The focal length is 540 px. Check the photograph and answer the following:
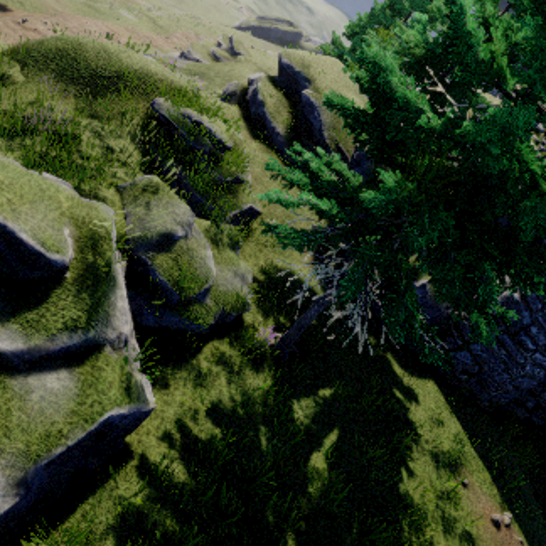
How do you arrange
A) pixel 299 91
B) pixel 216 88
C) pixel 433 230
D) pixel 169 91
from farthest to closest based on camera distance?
pixel 216 88 → pixel 299 91 → pixel 169 91 → pixel 433 230

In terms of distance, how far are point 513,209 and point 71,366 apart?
7318 mm

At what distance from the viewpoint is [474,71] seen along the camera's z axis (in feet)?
27.8

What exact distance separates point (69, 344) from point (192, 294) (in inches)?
143

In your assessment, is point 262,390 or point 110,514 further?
point 262,390

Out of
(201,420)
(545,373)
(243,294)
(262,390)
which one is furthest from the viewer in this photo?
(545,373)

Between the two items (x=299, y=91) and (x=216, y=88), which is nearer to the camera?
(x=299, y=91)

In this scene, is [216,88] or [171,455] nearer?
[171,455]

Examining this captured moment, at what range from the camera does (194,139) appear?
52.3 ft

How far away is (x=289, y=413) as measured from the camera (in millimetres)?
11807

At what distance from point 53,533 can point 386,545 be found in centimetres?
613

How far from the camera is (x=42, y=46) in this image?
16457 millimetres

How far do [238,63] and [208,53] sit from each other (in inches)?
106

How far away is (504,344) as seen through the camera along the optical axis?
14.9m

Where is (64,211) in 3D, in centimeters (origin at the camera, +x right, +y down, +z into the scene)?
(-361, -109, 964)

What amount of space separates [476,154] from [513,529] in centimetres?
950

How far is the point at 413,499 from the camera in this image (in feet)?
38.0

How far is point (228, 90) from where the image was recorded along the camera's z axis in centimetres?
2456

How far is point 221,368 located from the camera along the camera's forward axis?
12.0 metres

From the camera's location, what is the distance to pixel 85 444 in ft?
28.1

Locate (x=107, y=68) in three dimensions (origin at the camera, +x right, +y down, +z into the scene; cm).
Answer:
(-497, -620, 1648)

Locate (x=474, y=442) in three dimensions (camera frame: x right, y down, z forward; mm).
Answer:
(5374, 4480, 14115)

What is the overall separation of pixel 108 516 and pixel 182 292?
4655mm
